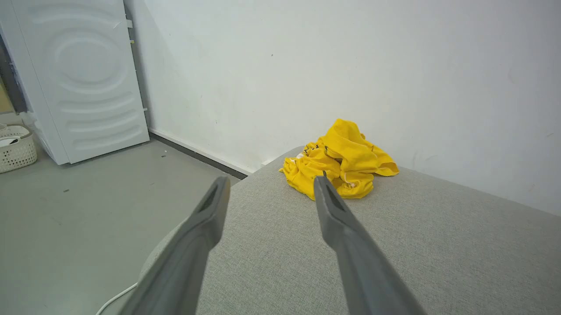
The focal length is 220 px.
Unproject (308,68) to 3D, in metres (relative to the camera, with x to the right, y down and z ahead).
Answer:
(0.095, -0.268, 0.690)

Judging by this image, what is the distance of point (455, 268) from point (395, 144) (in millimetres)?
435

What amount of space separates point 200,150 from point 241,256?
1.03 m

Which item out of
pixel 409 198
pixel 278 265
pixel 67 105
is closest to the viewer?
pixel 278 265

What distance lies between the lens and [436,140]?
561 mm

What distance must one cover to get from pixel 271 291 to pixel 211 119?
3.099 feet

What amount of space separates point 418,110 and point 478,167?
204 millimetres

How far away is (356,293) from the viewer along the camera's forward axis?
0.06m

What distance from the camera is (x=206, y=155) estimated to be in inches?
46.87

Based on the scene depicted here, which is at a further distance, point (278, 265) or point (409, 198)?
point (409, 198)

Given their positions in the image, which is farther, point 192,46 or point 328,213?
point 192,46

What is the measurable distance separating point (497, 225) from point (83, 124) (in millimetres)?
1479

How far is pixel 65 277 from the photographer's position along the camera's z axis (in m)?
0.57

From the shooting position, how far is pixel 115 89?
3.583 ft

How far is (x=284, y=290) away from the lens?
0.23 meters

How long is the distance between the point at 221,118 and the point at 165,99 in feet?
1.54

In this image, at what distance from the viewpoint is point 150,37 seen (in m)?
1.11

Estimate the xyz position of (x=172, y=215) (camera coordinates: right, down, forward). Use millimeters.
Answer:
(-410, 244, 830)

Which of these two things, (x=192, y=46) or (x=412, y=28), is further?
(x=192, y=46)

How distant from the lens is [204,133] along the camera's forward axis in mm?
1133

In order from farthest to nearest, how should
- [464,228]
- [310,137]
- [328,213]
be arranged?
[310,137]
[464,228]
[328,213]

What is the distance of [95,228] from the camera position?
73.9cm

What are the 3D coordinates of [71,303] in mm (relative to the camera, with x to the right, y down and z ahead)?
(-519, 381, 510)
